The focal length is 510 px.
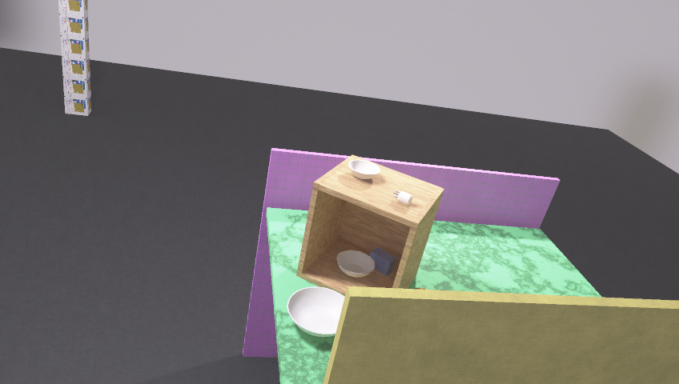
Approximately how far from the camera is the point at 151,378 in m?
2.05

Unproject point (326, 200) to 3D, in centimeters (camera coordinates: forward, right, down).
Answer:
(149.8, -3.9, 2.5)

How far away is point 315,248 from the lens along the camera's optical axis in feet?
5.13

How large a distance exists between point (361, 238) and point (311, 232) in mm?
276

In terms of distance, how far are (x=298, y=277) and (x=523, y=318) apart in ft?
2.95

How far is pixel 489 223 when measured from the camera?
210.2 cm

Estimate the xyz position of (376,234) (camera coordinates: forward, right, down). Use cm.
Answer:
(168.1, 12.2, 14.0)

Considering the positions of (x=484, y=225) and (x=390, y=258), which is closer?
(x=390, y=258)

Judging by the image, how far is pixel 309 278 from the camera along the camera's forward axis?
153.0cm

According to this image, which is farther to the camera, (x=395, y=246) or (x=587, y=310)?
(x=395, y=246)

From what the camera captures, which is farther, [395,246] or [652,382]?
[395,246]

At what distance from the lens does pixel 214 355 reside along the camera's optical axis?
2.21 meters

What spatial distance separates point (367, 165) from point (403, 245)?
1.013 ft

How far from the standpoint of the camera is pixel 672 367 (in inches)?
33.74

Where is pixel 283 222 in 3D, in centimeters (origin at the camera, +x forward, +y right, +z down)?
(179.6, -19.7, 10.8)

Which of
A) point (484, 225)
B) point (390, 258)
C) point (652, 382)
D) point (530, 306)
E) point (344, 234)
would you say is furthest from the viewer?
point (484, 225)

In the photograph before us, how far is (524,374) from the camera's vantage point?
801 mm

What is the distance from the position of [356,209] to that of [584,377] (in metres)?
0.95

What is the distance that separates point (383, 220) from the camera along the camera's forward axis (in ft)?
5.42

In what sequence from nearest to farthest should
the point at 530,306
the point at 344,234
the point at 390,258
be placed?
1. the point at 530,306
2. the point at 390,258
3. the point at 344,234

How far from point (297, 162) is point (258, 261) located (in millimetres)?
451

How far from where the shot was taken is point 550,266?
1.88 metres

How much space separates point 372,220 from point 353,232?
89 millimetres
